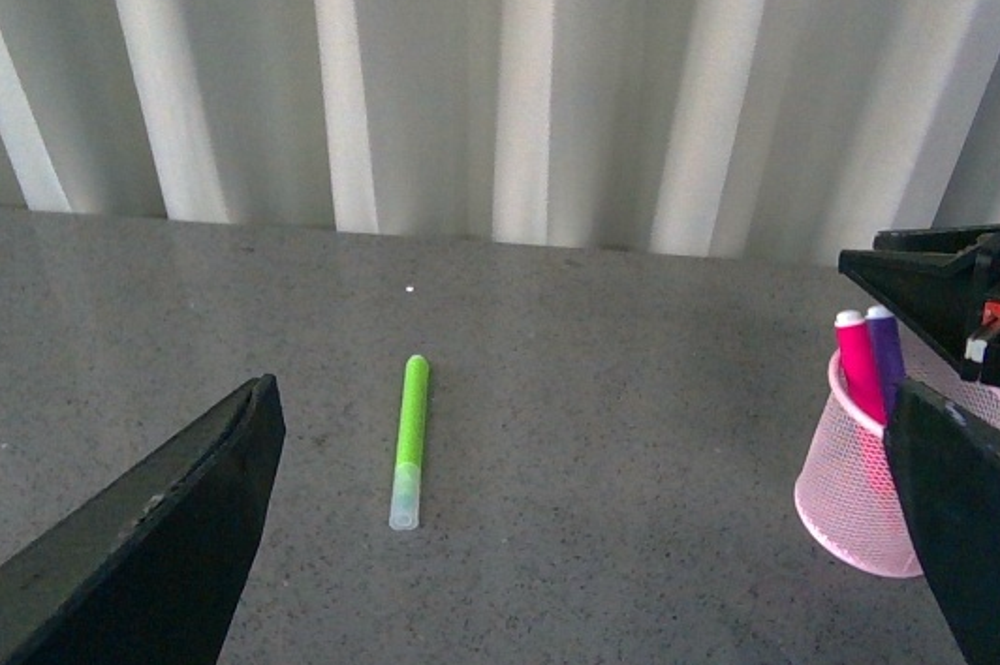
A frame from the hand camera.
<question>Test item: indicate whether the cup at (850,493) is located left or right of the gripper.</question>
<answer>right</answer>
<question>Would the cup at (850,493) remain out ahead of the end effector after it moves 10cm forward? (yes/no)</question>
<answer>yes</answer>
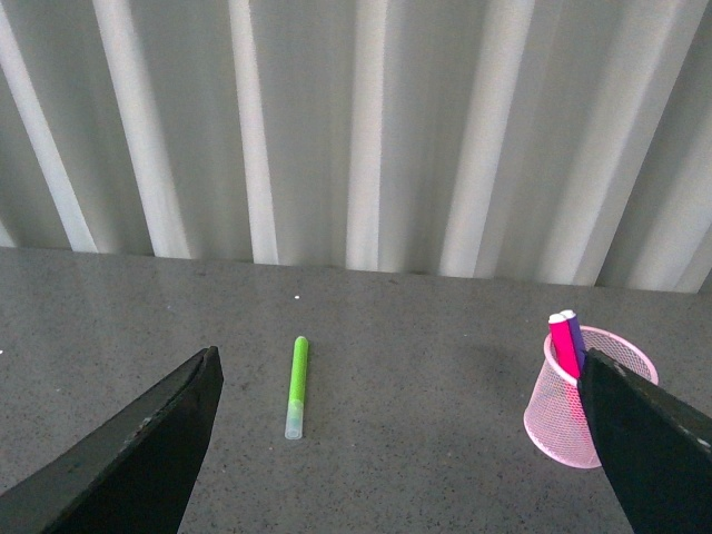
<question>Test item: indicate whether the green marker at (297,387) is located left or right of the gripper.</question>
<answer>left</answer>
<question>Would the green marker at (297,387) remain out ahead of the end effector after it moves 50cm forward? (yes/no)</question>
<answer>no</answer>
